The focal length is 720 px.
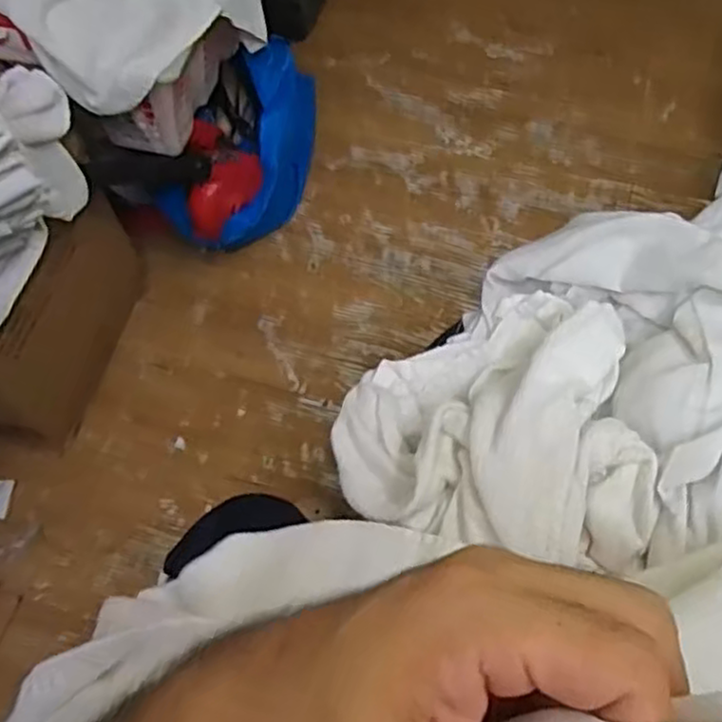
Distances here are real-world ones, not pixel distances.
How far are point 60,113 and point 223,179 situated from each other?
0.295 metres

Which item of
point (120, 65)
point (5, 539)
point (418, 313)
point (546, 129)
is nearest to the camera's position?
point (120, 65)

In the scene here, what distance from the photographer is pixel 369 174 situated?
1.327 metres

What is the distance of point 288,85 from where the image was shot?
1220mm

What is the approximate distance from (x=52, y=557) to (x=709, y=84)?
1440mm

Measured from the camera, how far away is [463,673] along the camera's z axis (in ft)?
0.550

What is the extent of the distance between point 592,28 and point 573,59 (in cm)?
12.8

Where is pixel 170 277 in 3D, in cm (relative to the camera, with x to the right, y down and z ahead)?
(-32.1, -14.3, 123.8)

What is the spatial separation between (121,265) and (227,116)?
0.372 m

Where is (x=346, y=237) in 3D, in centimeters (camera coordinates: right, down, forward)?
(-2.5, -22.1, 126.4)

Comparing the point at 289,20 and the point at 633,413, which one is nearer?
the point at 633,413

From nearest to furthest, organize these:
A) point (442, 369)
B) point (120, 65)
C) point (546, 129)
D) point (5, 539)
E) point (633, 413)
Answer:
point (633, 413), point (442, 369), point (120, 65), point (5, 539), point (546, 129)

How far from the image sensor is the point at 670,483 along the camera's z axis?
1.764 ft

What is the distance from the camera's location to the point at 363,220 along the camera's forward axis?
127.5 cm

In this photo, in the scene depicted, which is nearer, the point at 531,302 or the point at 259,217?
the point at 531,302

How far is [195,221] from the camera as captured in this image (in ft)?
3.720

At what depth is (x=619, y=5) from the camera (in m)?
1.551

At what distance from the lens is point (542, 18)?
154.5 cm

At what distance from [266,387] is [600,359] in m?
0.630

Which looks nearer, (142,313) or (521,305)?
(521,305)

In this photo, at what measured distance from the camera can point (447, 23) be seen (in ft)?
5.020

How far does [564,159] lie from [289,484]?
788 millimetres

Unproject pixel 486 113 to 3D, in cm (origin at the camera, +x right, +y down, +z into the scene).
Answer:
(25.5, -50.1, 140.7)
